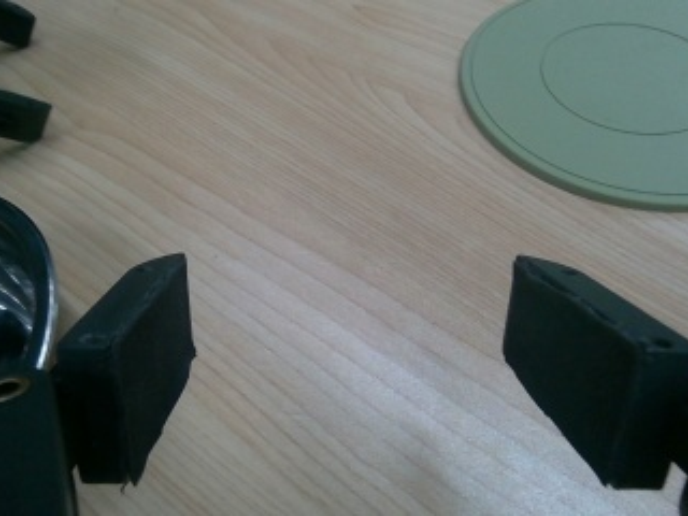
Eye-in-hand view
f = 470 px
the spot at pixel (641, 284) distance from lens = 18.7 cm
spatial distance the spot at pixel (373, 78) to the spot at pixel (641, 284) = 16.1 cm
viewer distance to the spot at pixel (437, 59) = 26.2 cm
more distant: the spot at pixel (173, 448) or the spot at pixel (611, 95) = the spot at pixel (611, 95)
